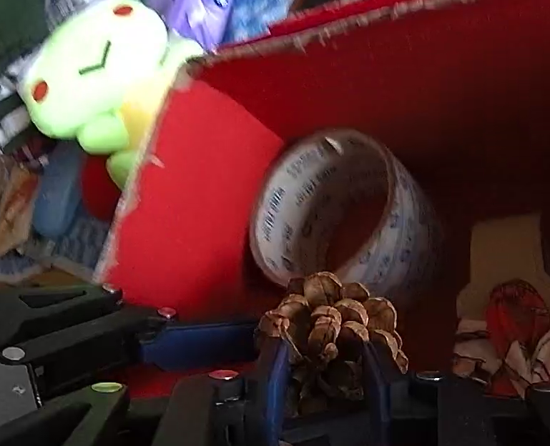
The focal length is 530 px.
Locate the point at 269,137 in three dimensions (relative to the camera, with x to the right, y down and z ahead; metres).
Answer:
(-0.003, -0.044, 0.272)

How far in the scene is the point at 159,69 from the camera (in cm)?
42.7

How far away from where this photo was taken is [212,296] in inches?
9.68

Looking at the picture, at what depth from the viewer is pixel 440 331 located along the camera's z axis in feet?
0.758

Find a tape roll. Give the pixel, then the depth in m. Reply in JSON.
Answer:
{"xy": [346, 206], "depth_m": 0.300}

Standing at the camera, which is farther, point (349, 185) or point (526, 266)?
point (349, 185)

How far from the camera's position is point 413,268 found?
0.746ft

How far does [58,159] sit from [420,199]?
481 millimetres

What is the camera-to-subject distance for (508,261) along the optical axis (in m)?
0.190

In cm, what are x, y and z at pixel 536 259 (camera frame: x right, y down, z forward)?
(9.8, 1.4, 18.3)

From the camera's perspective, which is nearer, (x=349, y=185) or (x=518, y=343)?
(x=518, y=343)

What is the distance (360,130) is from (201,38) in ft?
1.009

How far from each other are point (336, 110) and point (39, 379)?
0.164 m

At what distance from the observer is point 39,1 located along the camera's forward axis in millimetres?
525

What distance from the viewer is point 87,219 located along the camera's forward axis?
55.4 centimetres

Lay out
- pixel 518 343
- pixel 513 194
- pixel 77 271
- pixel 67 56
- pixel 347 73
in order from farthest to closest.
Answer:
1. pixel 77 271
2. pixel 67 56
3. pixel 513 194
4. pixel 347 73
5. pixel 518 343

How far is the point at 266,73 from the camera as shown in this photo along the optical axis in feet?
0.718

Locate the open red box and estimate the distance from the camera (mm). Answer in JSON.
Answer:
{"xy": [211, 156], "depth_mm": 245}

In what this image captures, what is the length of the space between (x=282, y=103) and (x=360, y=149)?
4.3 centimetres
